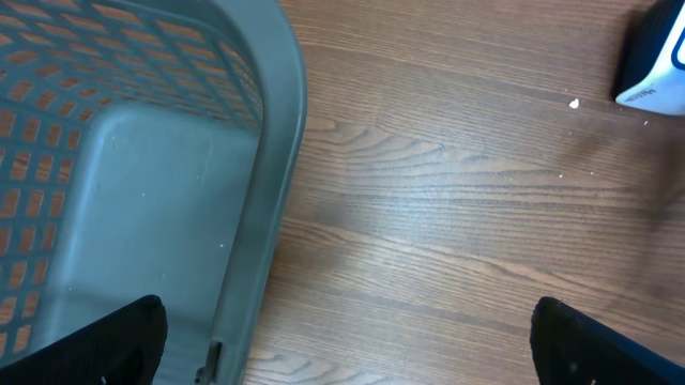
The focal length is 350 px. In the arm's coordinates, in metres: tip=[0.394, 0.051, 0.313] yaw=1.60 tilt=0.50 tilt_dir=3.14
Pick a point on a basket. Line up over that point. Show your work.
Basket: pixel (153, 89)
Going straight down, the gripper lands at: (337, 232)
Error right in the picture ≈ -0.183 m
Error up in the picture ≈ 0.142 m
Picture right, in the arm's axes = (cos(yaw), sin(yaw)) = (cos(1.60), sin(1.60)) = (-0.029, 1.000)
Picture up, in the arm's axes = (-sin(yaw), cos(yaw)) = (-1.000, -0.029)
Move = error right × picture right + error up × picture up = -0.183 × (-0.029, 1.000) + 0.142 × (-1.000, -0.029) = (-0.137, -0.187) m
Target = tip + move = (0.394, 0.051) + (-0.137, -0.187) = (0.257, -0.136) m
Distance to move = √((-0.137)² + (-0.187)²) = 0.232 m
Already lined up (within 0.02 m)? 0.232 ≥ 0.02, so no
